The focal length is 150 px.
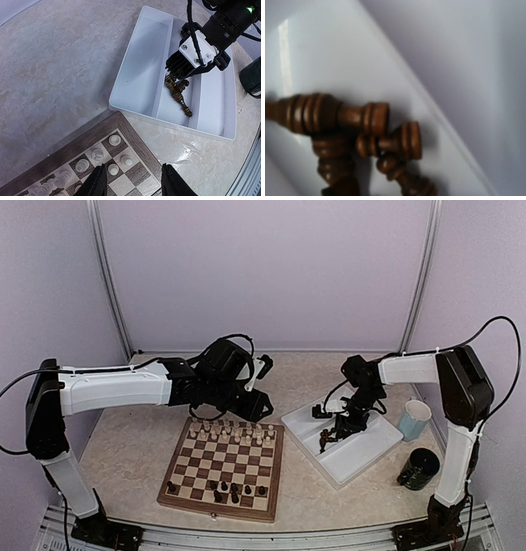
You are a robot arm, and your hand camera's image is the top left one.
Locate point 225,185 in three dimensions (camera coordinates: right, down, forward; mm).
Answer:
(217, 199, 248)

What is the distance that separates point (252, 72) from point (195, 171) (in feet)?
0.97

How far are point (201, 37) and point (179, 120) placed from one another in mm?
156

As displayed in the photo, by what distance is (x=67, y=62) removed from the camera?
27.2cm

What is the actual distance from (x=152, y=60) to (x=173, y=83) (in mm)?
67

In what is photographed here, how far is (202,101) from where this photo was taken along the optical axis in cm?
29.8

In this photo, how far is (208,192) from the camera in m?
0.24

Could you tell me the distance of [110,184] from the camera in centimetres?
19.6

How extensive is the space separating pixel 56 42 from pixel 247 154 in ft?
1.77

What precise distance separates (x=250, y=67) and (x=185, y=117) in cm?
25.6

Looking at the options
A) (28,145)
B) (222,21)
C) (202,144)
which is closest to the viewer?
(222,21)

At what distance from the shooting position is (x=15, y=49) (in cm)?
25.9

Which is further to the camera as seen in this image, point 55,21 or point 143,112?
point 55,21

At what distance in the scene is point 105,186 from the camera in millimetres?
92

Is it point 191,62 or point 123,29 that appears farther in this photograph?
point 123,29

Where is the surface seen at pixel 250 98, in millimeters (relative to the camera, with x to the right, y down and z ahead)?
(354, 3, 341)

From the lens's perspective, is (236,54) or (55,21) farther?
(236,54)

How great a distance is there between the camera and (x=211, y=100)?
0.30 m

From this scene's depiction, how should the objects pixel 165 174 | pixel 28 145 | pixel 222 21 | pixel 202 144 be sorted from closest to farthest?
pixel 165 174 < pixel 222 21 < pixel 28 145 < pixel 202 144

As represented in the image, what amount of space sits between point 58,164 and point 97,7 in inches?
14.54

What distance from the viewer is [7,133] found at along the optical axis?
20.7 centimetres

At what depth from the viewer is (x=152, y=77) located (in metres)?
0.29

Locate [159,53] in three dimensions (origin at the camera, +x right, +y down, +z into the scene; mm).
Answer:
(64, -99, 316)
